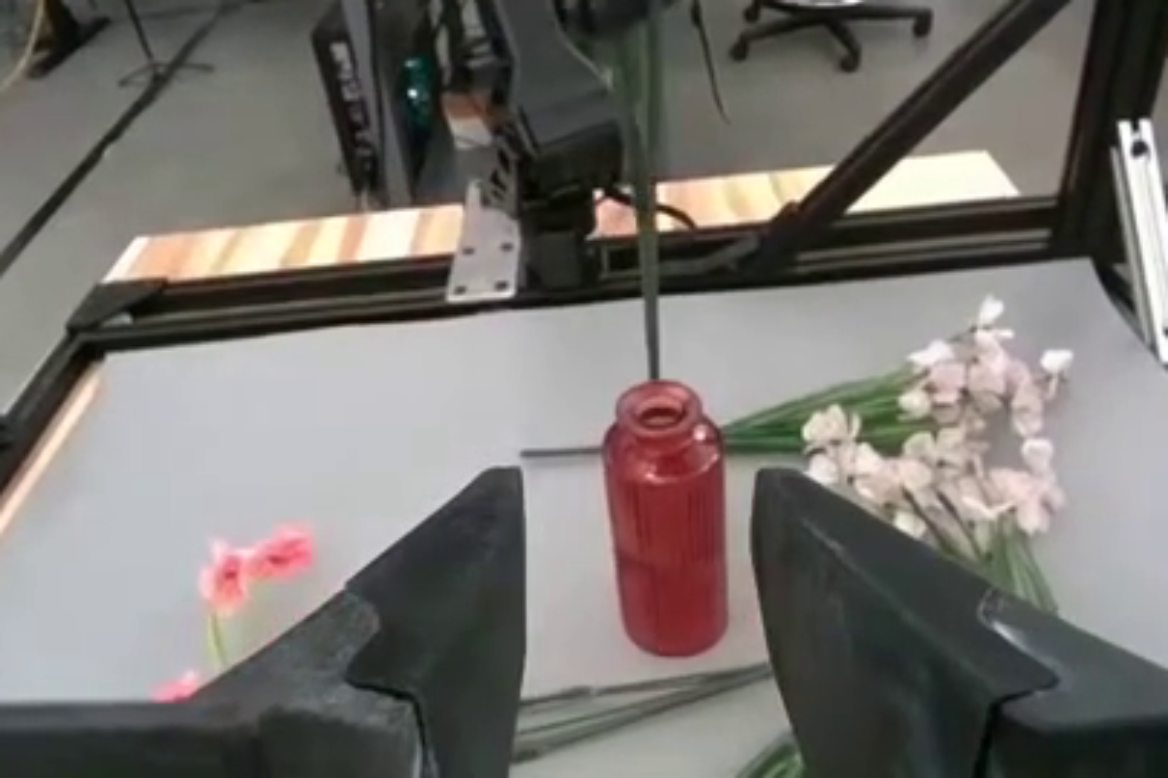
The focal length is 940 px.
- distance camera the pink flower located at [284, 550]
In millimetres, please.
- About 472 mm
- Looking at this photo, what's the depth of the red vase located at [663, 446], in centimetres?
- About 38.3 cm
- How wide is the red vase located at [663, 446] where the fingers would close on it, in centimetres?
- About 4.7 cm
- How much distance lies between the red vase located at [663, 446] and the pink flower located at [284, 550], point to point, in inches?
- About 8.3 in
